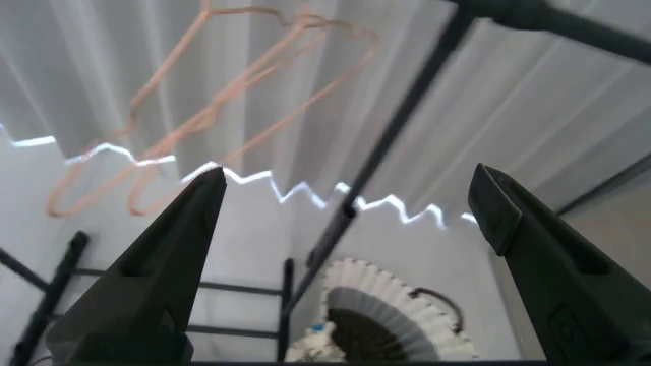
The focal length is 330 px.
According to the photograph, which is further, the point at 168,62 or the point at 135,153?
the point at 135,153

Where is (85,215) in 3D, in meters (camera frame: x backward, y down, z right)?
(-1.195, 0.117, -0.849)

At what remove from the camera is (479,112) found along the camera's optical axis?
41.67 inches

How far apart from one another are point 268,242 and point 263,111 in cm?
51.0

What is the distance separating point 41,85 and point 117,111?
21.7cm

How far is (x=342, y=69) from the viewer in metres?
0.96

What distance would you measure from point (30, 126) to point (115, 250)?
587 mm

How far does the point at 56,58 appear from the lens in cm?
100.1

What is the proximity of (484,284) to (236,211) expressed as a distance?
44.02 inches

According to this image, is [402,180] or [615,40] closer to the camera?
[615,40]

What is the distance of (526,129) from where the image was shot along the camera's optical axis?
1099 mm

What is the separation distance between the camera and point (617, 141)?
1104 mm

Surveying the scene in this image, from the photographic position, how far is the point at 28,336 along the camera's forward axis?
3.093 feet

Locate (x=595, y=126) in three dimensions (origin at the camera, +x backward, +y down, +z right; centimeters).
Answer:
(-106.2, -18.3, 89.7)

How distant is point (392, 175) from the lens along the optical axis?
1.35m

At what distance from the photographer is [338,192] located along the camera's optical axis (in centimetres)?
144.1

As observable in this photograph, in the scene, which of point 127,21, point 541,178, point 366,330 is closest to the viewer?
point 127,21

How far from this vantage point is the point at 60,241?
112.8 centimetres

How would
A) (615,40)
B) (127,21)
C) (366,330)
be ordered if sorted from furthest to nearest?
(366,330) → (127,21) → (615,40)

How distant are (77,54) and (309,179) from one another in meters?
0.88

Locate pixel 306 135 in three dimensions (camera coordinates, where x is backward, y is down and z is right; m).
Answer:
(-1.169, -0.165, -0.048)

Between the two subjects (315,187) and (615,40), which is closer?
(615,40)

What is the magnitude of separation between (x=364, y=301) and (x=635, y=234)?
0.88 metres
